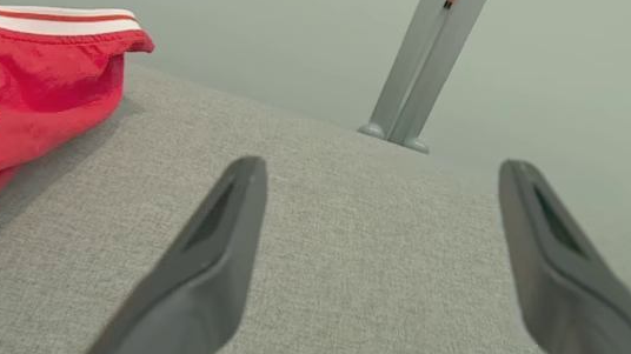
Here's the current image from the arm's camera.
For this photo, is point 118,236 or point 396,211 closer to the camera?
point 118,236
whether point 572,71 is farther from the viewer than point 133,105
yes
Which one is farther, camera-wise: point 110,62 or point 331,119?
point 331,119
From where this photo was taken, how far away is point 290,147? In mm, please.
430 mm
What's the as-the-crow-flies distance from point 110,62 to point 396,211? In mm, please.
210 mm
Point 290,147 and point 133,105: distance? In mm, please.
115 mm
